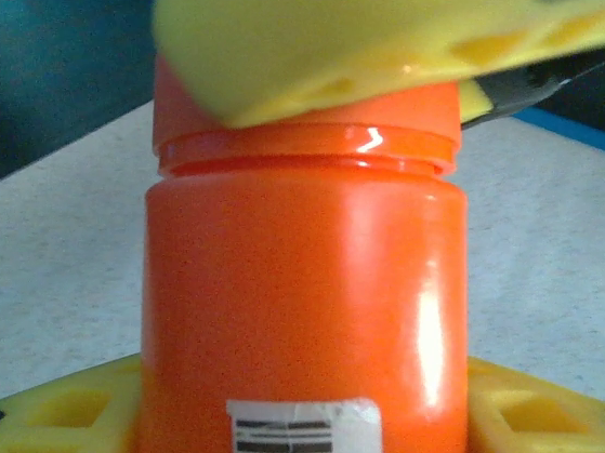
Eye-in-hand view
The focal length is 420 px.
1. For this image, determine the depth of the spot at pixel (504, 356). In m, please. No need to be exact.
0.34 m
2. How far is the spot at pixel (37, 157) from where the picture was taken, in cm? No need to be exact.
46 cm
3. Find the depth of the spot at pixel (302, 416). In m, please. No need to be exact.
0.05 m
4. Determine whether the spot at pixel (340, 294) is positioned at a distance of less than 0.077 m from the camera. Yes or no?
Yes
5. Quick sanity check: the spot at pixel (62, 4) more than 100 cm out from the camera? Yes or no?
No
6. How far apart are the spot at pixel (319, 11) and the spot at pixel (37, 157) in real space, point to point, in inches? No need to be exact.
20 in
